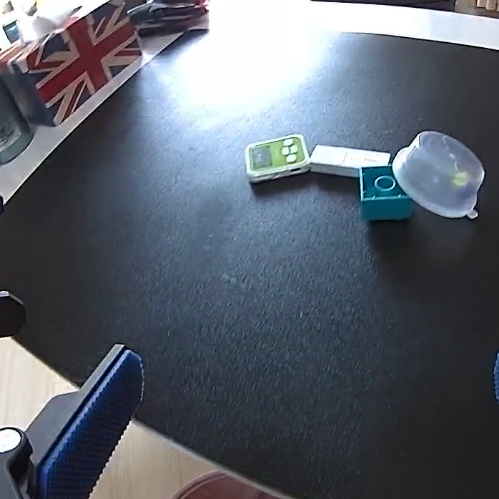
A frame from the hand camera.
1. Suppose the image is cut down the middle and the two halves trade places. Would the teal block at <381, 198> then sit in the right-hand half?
No
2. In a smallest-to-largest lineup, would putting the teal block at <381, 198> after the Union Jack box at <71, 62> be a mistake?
Yes
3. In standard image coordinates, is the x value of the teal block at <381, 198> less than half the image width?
No
